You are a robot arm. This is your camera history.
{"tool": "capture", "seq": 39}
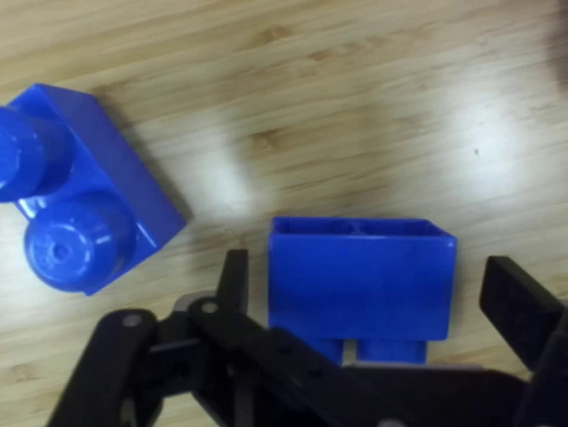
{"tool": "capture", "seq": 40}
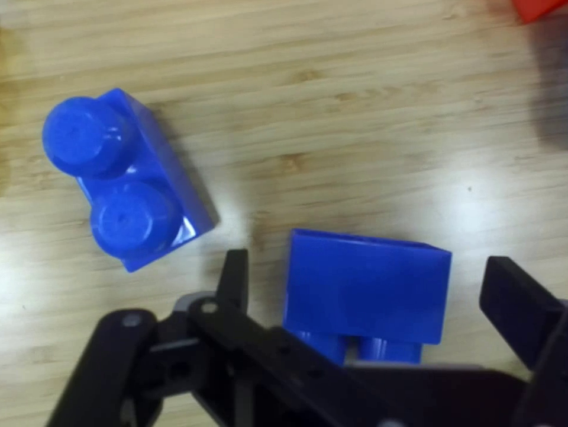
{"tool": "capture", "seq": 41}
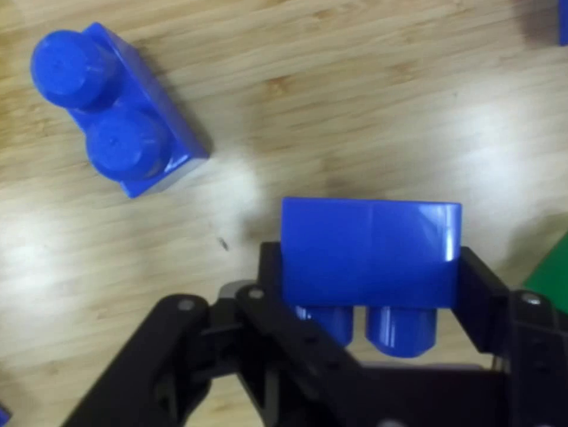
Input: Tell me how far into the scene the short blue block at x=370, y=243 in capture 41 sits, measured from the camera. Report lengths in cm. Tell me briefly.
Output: Estimated at 15.0 cm.
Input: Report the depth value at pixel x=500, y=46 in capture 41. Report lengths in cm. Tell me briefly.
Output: Close to 19.6 cm.
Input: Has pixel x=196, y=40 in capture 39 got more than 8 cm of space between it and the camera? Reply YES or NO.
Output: YES.
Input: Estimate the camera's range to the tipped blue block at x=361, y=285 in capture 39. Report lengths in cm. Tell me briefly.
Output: 14.6 cm or so.
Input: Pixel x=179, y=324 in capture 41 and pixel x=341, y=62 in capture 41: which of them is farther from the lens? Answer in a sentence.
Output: I'd go with pixel x=341, y=62 in capture 41.
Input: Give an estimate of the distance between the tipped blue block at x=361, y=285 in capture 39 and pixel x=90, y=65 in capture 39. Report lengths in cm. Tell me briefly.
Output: ~13.0 cm
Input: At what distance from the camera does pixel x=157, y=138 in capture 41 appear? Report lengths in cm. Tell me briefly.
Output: Estimated at 15.9 cm.
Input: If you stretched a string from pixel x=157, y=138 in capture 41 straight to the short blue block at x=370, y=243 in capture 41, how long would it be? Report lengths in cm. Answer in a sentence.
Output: It's about 8.5 cm.
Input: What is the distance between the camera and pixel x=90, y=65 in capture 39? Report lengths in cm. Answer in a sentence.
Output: That's 16.7 cm.
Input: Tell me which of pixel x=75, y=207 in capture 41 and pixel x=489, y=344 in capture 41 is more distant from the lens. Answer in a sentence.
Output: I think pixel x=75, y=207 in capture 41.
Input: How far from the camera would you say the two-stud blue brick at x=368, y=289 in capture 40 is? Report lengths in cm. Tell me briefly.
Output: 16.6 cm, roughly.
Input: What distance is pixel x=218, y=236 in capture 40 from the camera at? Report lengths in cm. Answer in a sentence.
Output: Its depth is about 20.0 cm.
